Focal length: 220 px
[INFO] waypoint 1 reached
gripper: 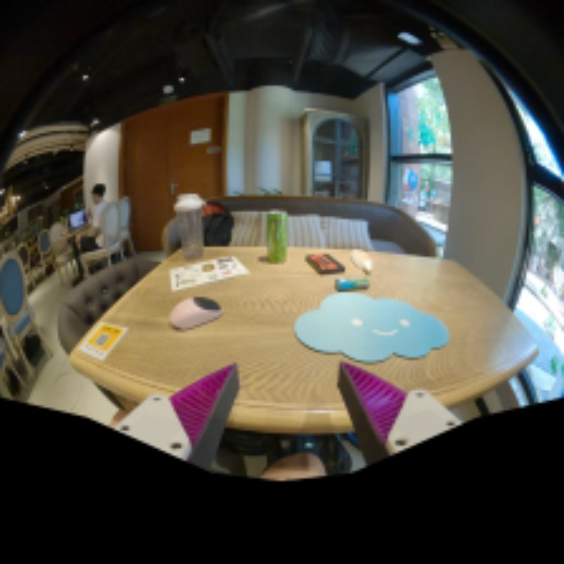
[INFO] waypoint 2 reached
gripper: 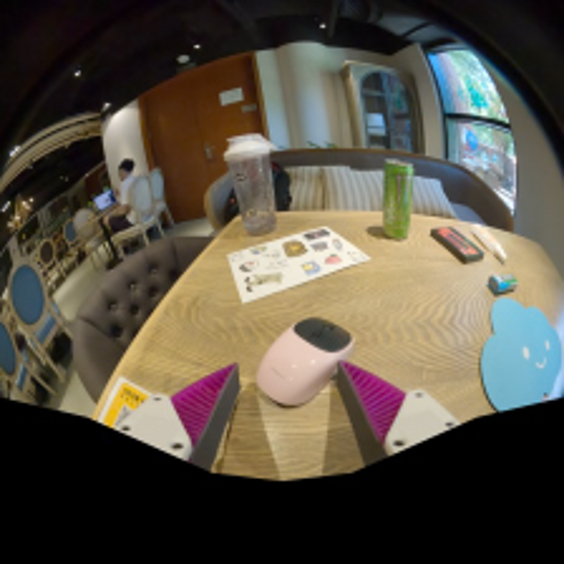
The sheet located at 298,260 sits 372mm from the camera.
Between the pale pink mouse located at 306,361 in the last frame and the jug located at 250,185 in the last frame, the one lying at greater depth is the jug.
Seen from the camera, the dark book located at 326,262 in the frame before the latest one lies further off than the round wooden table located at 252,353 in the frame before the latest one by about 293mm.
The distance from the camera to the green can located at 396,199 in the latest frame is 344mm.
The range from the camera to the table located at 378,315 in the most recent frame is 249mm.
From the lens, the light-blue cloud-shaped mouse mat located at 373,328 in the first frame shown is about 373mm away.
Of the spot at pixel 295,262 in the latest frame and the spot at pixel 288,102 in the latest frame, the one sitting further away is the spot at pixel 288,102 in the latest frame.
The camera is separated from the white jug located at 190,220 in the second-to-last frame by 633mm.
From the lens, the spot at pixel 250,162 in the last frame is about 372mm away.
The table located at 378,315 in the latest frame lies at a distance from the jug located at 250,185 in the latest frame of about 333mm.
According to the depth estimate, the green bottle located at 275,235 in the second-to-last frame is 626mm from the camera.
